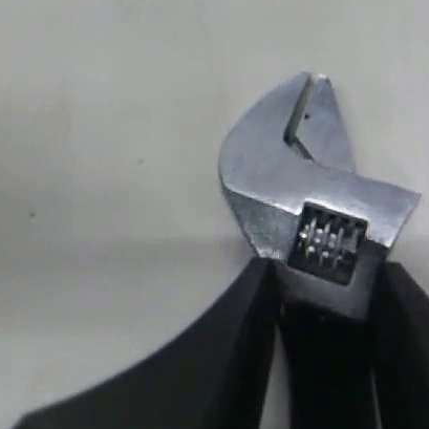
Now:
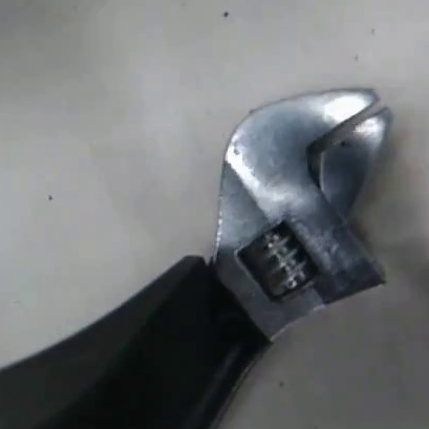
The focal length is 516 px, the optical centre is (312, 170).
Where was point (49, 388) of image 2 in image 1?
on the gripper
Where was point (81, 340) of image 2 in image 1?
on the gripper
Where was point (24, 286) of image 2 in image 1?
out of view
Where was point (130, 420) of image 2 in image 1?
on the gripper
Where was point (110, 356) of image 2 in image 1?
on the gripper
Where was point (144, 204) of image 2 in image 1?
out of view
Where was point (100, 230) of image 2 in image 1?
out of view
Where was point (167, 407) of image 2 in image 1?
on the gripper
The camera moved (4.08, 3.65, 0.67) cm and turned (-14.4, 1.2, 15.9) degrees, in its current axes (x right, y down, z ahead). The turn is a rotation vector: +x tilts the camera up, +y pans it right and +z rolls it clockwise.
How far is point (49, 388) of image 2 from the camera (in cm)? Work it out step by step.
In image 1: it moves with the camera, so can't triangulate
Depth by eye ≈ 6.3 cm
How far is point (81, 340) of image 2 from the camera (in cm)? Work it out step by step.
In image 1: it moves with the camera, so can't triangulate
Depth by eye ≈ 7.9 cm
